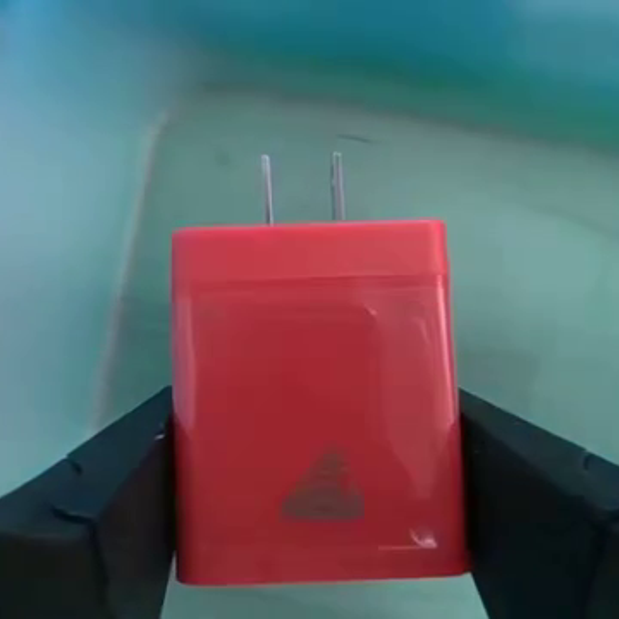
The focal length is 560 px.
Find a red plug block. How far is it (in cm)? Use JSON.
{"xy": [317, 423], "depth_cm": 8.2}
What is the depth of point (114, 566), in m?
0.065
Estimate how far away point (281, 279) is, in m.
0.084
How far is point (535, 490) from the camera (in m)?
0.071
